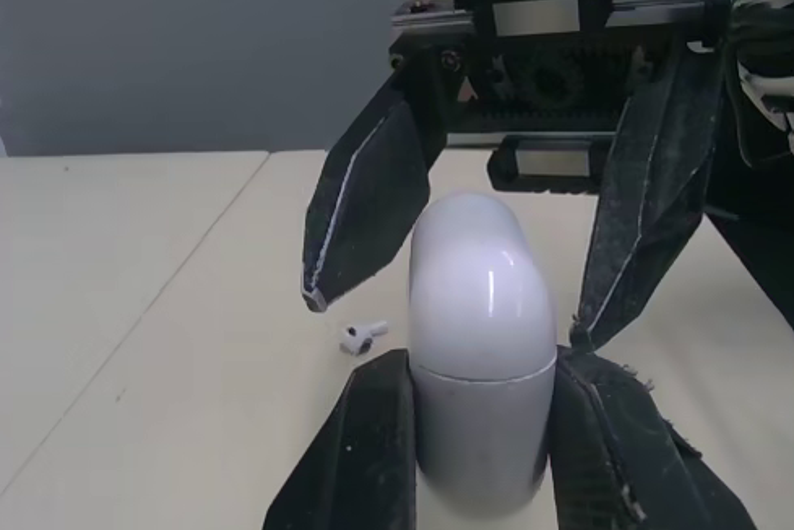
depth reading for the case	8 centimeters
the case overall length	5 centimeters
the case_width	2 centimeters
